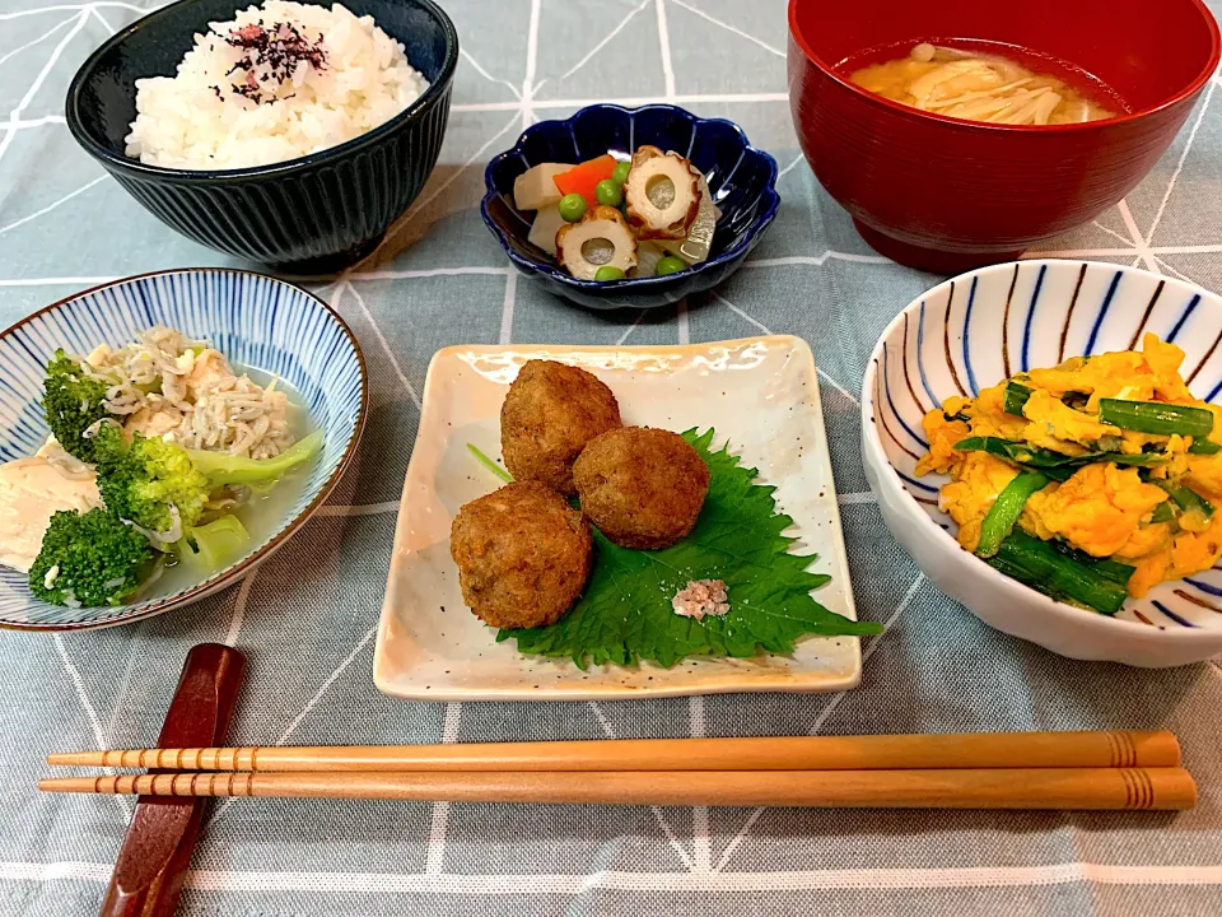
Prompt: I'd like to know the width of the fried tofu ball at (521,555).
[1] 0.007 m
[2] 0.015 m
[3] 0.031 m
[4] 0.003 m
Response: [3] 0.031 m

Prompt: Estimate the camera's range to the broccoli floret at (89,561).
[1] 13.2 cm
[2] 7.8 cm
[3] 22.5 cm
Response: [3] 22.5 cm

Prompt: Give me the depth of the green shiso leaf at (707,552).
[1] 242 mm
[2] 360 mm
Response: [1] 242 mm

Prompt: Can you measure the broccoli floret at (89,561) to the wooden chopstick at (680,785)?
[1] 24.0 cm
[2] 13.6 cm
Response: [2] 13.6 cm

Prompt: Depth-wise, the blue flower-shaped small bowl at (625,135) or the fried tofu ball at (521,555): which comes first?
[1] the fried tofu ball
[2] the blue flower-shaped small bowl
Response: [1] the fried tofu ball

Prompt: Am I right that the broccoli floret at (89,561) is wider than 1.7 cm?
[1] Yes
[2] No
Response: [1] Yes

